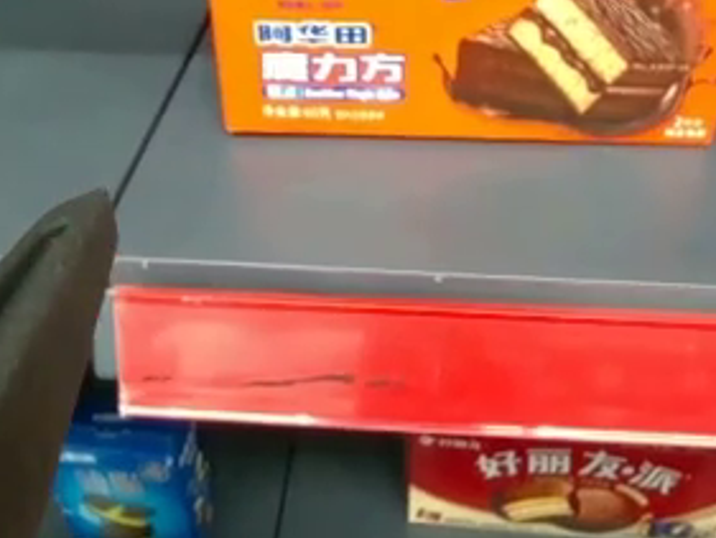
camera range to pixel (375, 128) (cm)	30.9
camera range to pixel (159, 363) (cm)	25.7
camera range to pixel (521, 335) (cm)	24.2
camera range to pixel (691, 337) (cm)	23.7
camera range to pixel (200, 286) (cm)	26.0
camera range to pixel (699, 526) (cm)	59.5
